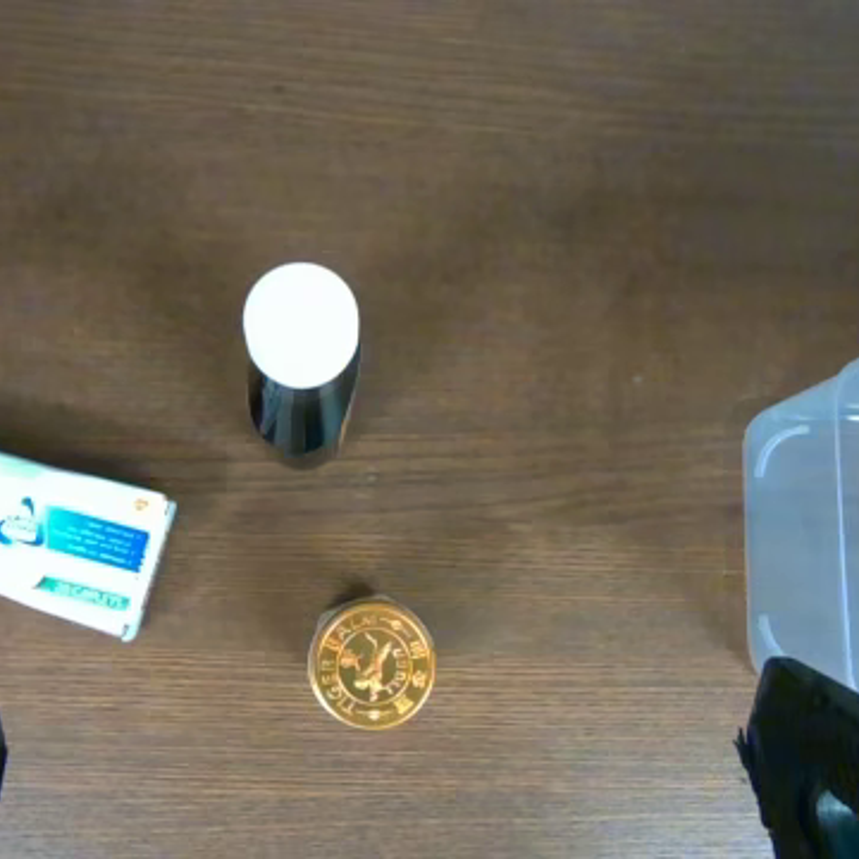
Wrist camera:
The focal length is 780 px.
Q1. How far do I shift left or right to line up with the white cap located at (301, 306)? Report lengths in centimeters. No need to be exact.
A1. 2 left

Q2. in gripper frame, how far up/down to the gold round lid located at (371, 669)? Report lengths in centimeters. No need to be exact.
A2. 10 down

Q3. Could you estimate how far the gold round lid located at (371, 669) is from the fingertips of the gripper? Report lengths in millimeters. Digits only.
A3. 152

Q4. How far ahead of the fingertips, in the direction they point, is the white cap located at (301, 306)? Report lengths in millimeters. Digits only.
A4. 124

